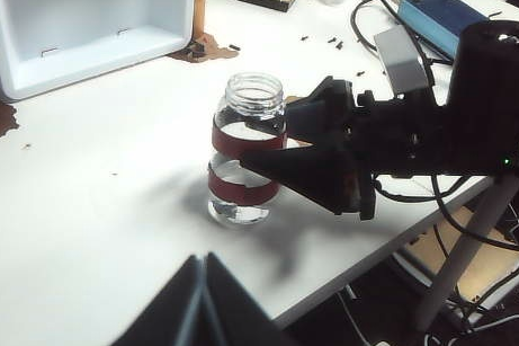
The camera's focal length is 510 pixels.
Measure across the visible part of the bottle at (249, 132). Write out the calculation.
True size: about 13.2 cm
Endpoints: (239, 224), (256, 72)
Size in pixels = sqrt((256 - 239)^2 + (224 - 72)^2) = 153 px
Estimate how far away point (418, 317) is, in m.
1.139
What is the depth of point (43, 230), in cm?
45.2
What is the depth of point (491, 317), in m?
1.193
